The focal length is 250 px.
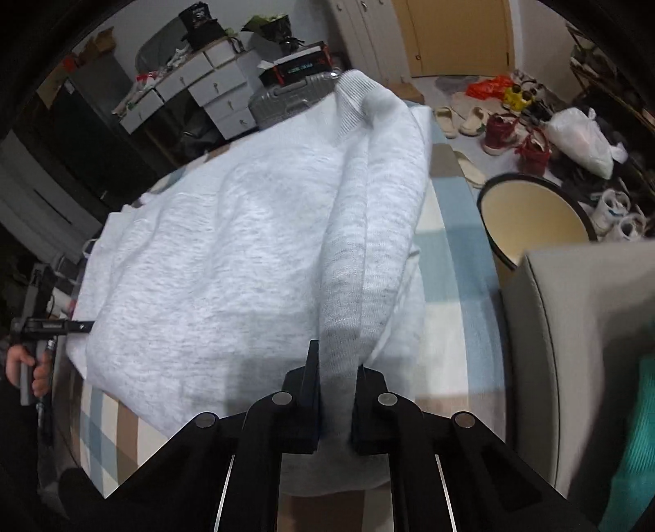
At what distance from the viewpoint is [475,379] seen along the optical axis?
0.126 m

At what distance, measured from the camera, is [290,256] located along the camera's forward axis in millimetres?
167

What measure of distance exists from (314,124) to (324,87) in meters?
0.872

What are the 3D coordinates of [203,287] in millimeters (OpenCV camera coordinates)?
(-98, 5, 171)

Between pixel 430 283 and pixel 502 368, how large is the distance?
0.076 metres

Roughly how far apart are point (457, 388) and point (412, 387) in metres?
0.028

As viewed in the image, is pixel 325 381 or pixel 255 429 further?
pixel 325 381

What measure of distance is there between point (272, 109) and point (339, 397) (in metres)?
1.165

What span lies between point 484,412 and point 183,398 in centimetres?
19.1

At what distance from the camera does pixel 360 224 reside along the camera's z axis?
0.123m

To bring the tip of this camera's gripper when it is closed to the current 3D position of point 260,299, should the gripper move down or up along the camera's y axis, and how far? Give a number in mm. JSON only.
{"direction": "up", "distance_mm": 25}

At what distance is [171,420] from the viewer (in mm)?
131

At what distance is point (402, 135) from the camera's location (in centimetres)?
14.4

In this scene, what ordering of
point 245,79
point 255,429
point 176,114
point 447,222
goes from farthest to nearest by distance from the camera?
1. point 176,114
2. point 245,79
3. point 447,222
4. point 255,429

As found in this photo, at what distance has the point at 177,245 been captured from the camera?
0.655 feet

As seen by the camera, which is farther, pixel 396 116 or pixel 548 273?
pixel 396 116

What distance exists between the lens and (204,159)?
0.408 meters

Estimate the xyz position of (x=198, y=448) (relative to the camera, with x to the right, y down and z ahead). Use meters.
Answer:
(-0.039, 0.048, 0.052)

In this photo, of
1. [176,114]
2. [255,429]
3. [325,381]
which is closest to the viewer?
[255,429]

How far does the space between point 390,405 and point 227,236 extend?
17.1cm

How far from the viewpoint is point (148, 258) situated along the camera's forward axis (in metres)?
0.194

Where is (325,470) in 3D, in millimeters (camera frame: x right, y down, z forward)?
(-4, 90, 96)

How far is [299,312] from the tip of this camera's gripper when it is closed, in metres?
0.034

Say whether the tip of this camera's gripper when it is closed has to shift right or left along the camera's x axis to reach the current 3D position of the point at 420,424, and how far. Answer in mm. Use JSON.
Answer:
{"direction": "right", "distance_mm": 24}

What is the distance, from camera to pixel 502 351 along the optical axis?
126mm

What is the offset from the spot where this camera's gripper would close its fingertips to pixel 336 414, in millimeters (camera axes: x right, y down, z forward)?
(0, 14, -43)

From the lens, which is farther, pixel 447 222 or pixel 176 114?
pixel 176 114
